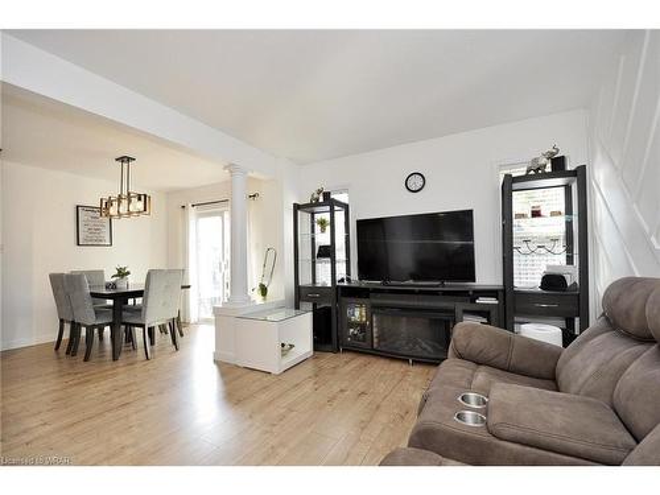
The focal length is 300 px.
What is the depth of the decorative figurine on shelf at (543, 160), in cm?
261.1
